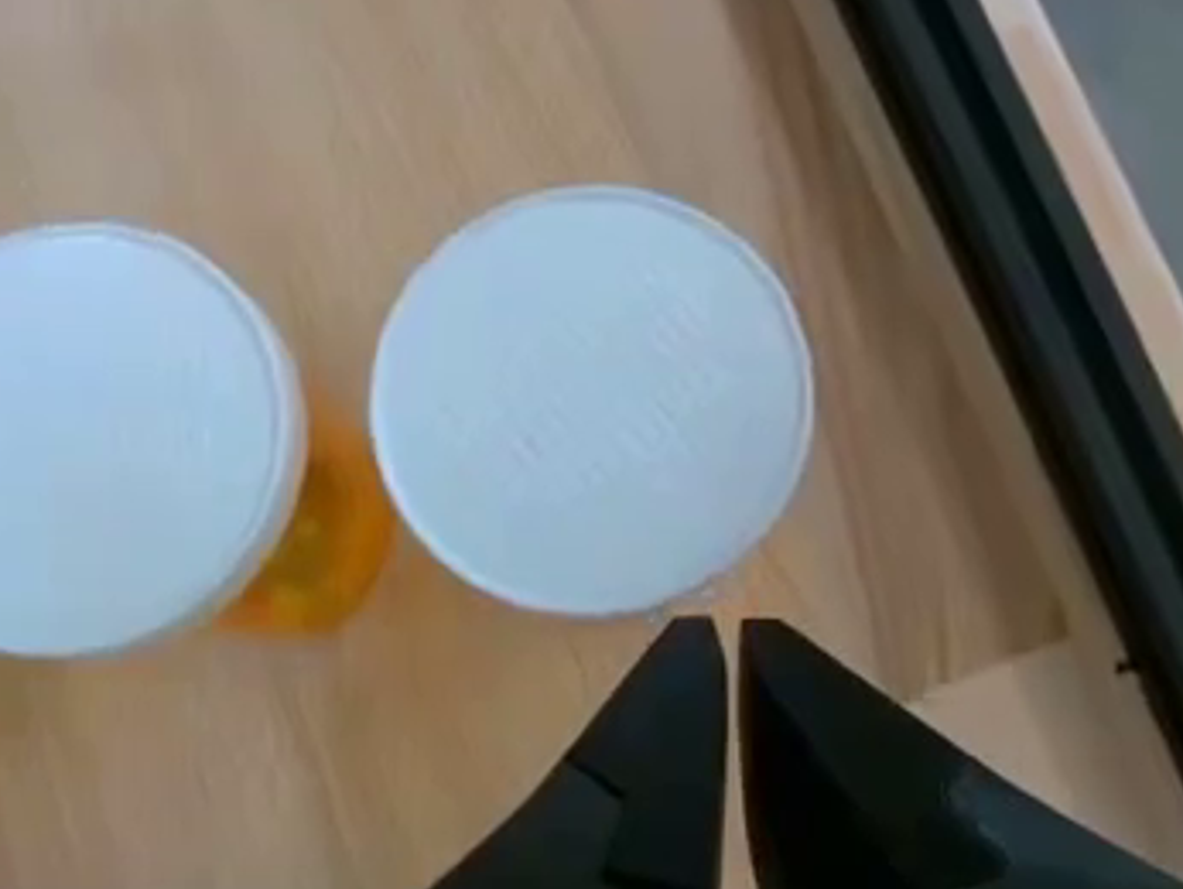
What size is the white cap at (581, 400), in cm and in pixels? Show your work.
Physical span ~ 4.4 cm
Opposite edges: (374, 400), (812, 400)
Apparent span = 812 - 374 = 438 px
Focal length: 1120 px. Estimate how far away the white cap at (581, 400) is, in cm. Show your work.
Distance from the camera = focal length * physical span / apparent span = 1120 * 4.4 / 438 = 11.3 cm
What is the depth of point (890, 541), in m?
0.222
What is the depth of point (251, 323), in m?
0.114
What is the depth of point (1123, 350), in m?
0.209
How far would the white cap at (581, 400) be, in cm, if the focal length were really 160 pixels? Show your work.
Distance from the camera = focal length * physical span / apparent span = 160 * 4.4 / 438 = 1.6 cm
